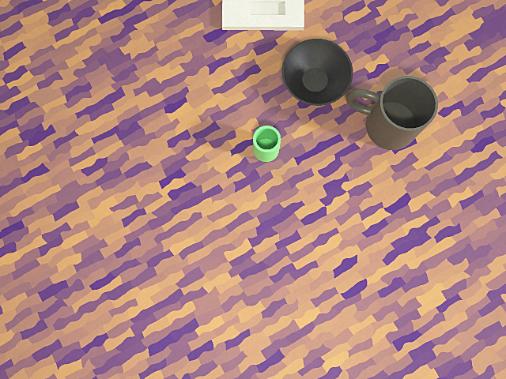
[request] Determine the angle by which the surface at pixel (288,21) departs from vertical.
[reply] 89°
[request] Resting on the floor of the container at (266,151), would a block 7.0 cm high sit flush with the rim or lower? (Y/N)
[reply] N
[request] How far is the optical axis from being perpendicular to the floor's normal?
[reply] 79°
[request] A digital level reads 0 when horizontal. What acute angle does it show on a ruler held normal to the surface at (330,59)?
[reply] 46°
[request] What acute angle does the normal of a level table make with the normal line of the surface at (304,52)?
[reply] 46°
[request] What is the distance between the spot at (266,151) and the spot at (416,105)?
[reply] 20.5 cm
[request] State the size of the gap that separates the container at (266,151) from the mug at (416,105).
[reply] 9.6 cm
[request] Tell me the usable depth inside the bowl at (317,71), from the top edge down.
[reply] 2.7 cm
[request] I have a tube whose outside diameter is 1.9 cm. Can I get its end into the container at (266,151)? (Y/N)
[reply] Y
